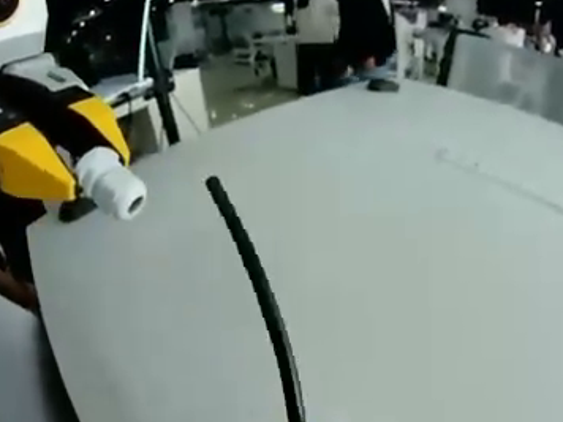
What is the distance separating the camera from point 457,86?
0.979m

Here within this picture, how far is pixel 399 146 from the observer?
549 mm

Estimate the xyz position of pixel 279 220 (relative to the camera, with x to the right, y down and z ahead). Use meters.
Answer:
(-0.003, 0.011, 0.385)

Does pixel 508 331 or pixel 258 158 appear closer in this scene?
pixel 508 331

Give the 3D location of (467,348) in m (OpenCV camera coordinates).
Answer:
(0.144, 0.101, 0.213)

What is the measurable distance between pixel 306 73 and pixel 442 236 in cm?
366.0

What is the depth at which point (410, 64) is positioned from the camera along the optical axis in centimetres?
290.0

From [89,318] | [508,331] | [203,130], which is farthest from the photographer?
[203,130]

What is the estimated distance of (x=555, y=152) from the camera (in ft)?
1.769

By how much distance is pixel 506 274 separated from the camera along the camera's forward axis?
0.273 m

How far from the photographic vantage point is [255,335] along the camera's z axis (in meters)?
0.250

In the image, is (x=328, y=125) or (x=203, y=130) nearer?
(x=328, y=125)

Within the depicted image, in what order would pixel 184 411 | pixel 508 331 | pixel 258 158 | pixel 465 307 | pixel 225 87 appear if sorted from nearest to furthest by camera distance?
pixel 184 411, pixel 508 331, pixel 465 307, pixel 258 158, pixel 225 87

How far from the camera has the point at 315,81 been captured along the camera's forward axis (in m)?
3.526

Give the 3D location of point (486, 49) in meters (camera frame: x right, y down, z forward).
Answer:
(0.668, -0.576, 0.878)

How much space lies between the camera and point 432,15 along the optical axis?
334.8cm

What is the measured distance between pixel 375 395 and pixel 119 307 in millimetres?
247

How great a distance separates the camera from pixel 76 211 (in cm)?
46.0

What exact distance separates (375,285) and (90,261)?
0.329m

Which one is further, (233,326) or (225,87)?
(225,87)

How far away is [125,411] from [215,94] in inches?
185.05

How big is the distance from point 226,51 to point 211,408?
17.951ft

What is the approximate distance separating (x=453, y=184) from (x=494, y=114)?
0.505 meters
